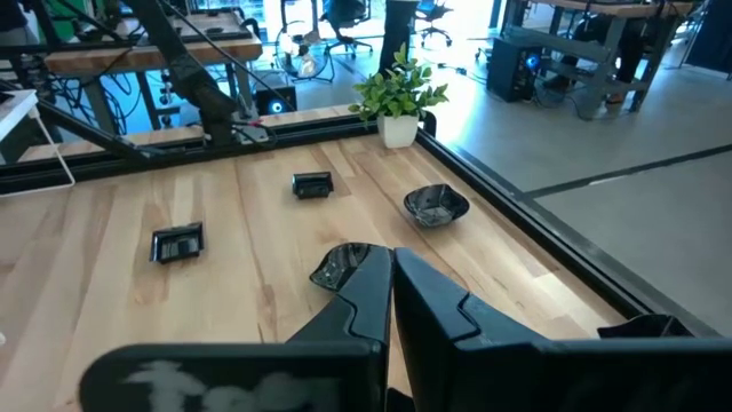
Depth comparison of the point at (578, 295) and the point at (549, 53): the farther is the point at (549, 53).
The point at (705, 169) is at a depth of 2398mm.
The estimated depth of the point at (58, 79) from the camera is 1426mm.
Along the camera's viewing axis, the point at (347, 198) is 576mm out.
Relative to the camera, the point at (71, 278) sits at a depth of 433mm.
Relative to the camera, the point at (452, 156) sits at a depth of 663mm.
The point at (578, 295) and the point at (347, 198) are 331mm apart.
